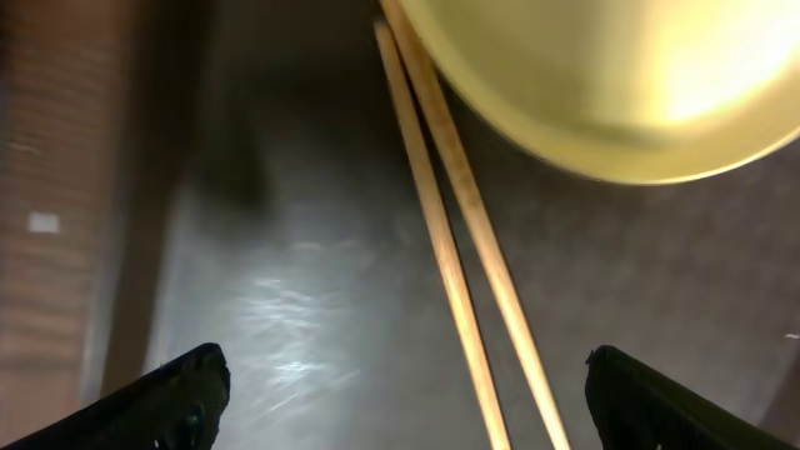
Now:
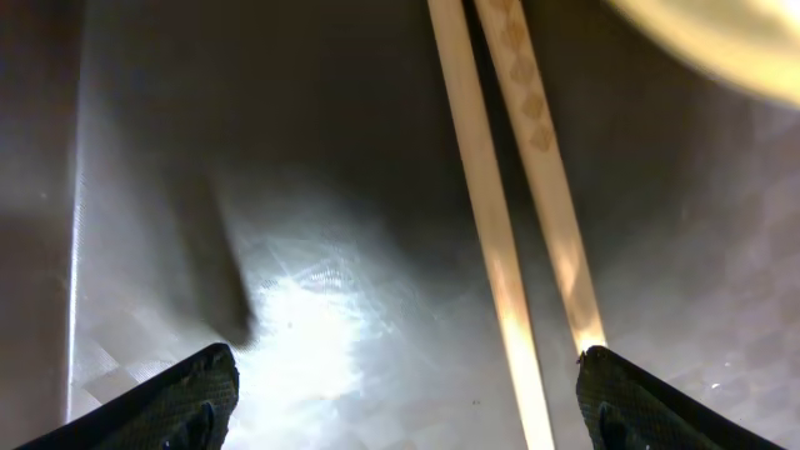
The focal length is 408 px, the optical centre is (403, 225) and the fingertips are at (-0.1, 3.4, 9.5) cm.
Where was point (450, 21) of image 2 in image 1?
[404, 101]
